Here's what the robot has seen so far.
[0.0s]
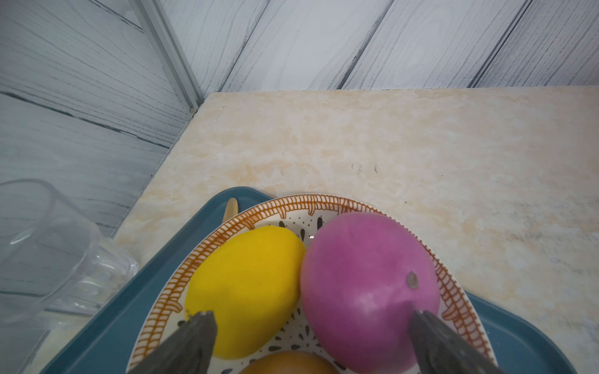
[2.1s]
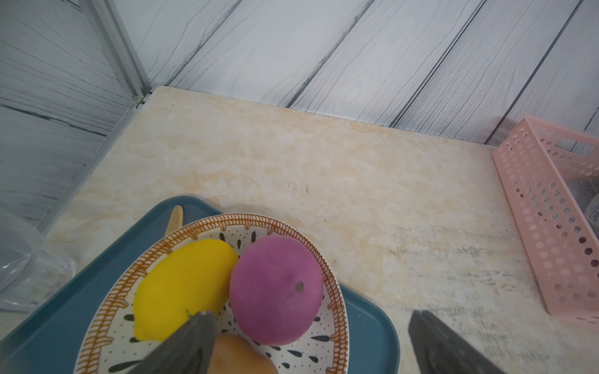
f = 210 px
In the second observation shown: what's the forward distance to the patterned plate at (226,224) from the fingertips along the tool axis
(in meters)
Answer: About 0.12 metres
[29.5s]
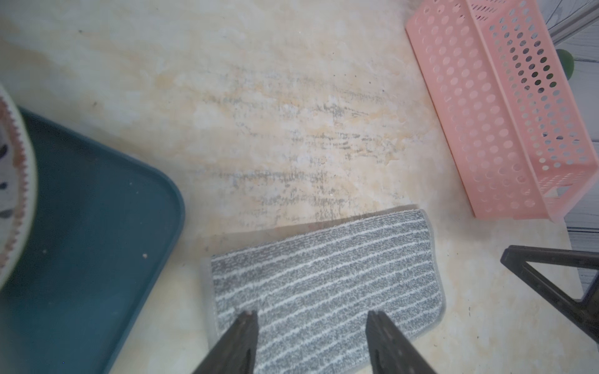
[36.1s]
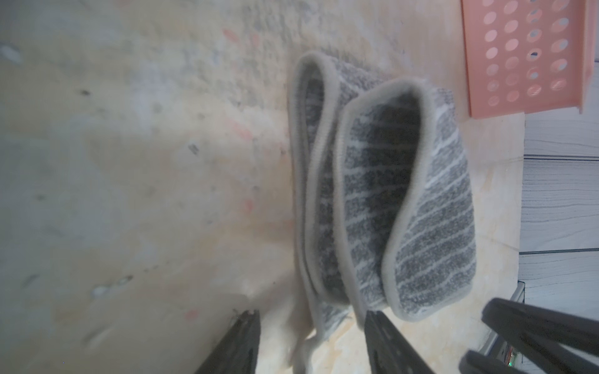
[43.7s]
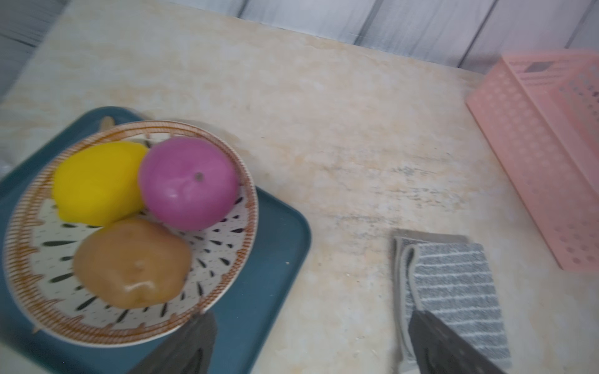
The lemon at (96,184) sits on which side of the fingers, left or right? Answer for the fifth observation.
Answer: Left
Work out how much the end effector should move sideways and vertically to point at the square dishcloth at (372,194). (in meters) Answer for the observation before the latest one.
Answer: Right: 0.03 metres, up: 0.04 metres
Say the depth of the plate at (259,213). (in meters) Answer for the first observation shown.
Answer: About 0.18 metres
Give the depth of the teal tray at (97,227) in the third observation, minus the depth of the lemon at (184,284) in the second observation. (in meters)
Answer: -0.03 metres
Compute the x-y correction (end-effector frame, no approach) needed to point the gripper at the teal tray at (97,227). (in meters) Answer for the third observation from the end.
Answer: Left: 0.14 metres, up: 0.01 metres
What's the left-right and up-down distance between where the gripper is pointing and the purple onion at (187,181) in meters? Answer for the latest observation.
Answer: Left: 0.10 metres, up: 0.02 metres
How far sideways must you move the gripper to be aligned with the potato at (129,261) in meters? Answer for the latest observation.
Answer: Left: 0.14 metres
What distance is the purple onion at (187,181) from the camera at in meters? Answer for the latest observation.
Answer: About 0.18 metres
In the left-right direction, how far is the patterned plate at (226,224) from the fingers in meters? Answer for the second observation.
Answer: Left: 0.08 metres
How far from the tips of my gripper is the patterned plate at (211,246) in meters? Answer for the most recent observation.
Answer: About 0.16 metres
